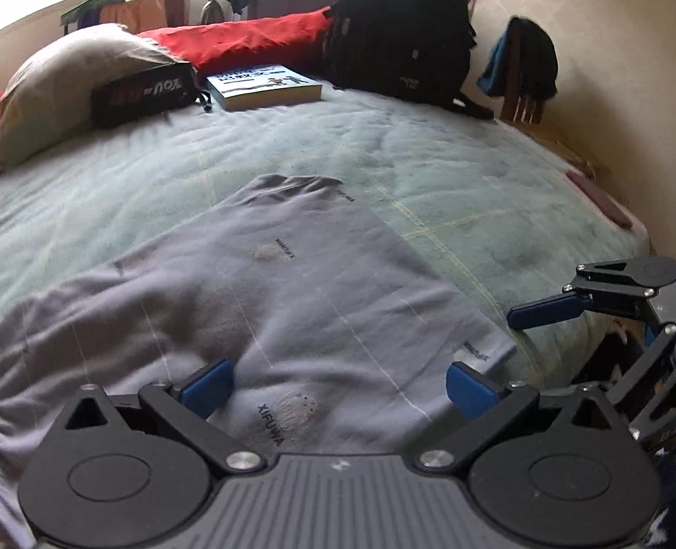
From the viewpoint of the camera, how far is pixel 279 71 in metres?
0.64

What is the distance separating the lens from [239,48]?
651 millimetres

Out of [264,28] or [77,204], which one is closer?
[77,204]

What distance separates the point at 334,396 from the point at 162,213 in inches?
8.30

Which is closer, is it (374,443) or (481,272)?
(374,443)

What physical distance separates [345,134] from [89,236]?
1.076 feet

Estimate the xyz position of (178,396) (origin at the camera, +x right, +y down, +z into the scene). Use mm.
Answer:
(-52, 39, 93)

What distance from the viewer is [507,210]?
31.8cm

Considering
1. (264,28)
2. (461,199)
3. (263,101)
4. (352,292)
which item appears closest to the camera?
(352,292)

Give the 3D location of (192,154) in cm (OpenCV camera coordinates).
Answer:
(-16.8, -14.0, 33.9)

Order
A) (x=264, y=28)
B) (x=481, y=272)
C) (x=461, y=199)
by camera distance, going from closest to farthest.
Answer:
(x=481, y=272) < (x=461, y=199) < (x=264, y=28)

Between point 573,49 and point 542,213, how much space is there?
5.060ft

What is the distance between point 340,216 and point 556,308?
169 mm

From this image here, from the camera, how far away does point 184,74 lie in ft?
1.60

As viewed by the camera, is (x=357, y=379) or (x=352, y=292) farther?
(x=352, y=292)

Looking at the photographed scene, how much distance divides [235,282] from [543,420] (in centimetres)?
16.3

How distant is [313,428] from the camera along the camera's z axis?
134 mm

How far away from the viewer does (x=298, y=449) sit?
12.6 cm

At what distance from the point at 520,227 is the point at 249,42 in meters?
0.80

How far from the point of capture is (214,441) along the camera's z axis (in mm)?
67

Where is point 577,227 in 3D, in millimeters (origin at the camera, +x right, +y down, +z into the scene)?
(310, -64, 342)

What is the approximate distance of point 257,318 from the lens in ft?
0.55

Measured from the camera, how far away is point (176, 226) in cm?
21.8
